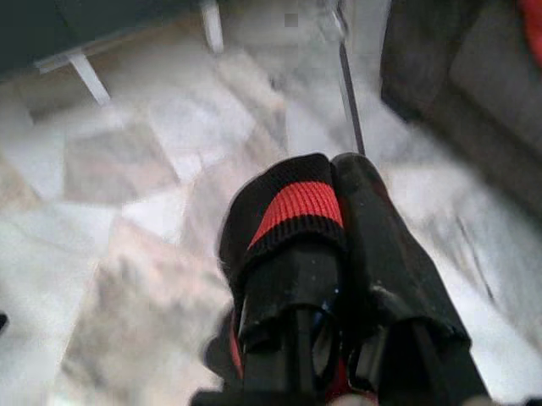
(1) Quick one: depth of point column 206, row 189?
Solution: 84.8 centimetres
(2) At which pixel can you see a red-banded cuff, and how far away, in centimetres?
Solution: column 296, row 207, 6.3 centimetres
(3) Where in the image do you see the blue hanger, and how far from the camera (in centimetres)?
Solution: I don't see any blue hanger in this image.
